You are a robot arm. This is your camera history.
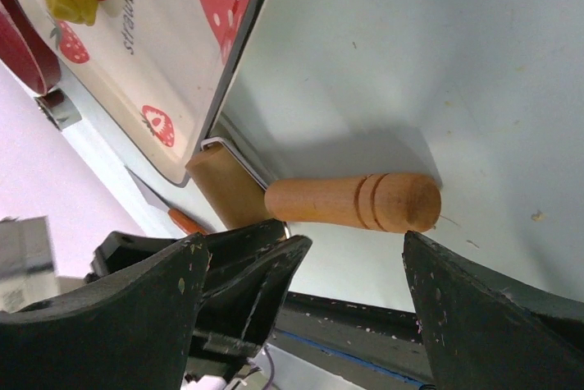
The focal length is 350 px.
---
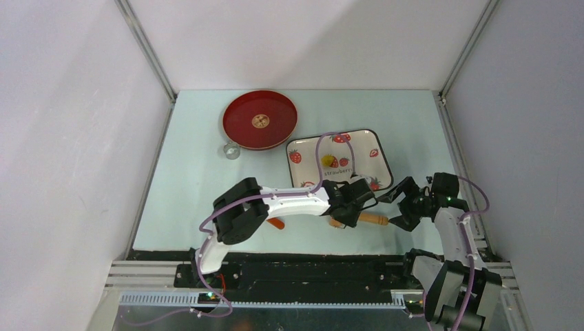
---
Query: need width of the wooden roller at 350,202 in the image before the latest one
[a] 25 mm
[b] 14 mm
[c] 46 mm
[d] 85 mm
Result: a
